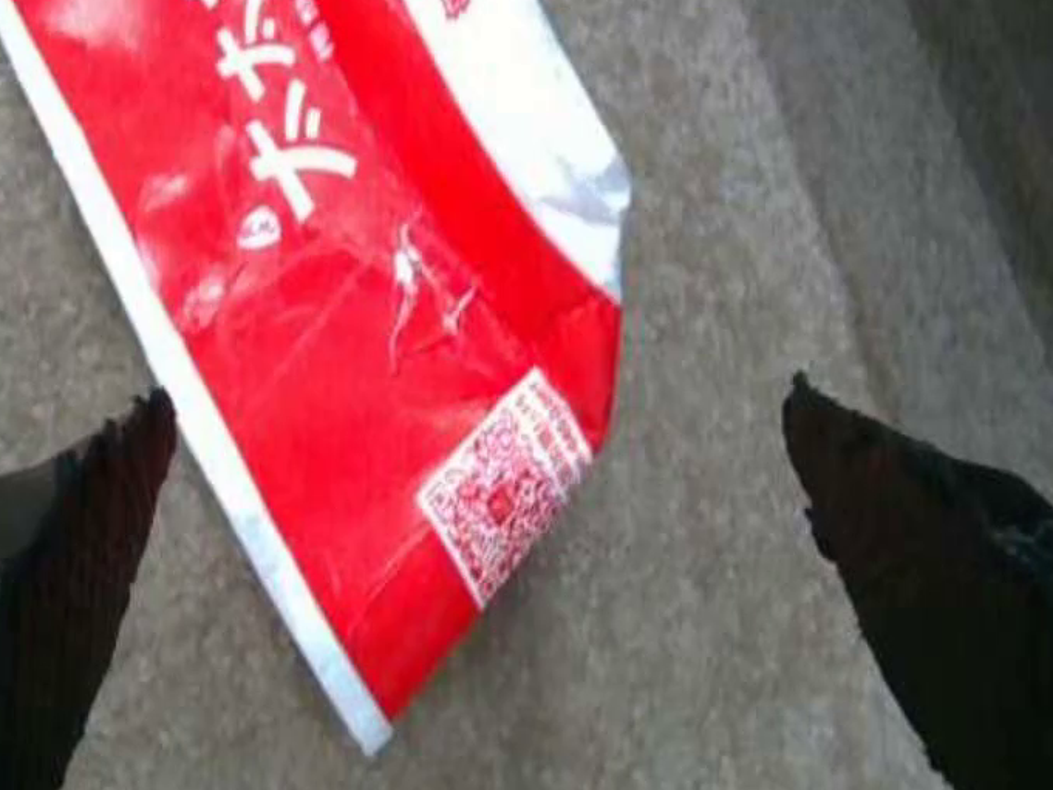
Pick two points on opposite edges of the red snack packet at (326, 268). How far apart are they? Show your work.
True span ≈ 10.1 cm
Opposite edges: (145, 352), (611, 138)
Span in the image = √((611 - 145)² + (352 - 138)²) = 513 px
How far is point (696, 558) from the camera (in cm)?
21.7
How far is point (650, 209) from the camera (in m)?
0.254
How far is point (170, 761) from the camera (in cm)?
14.8
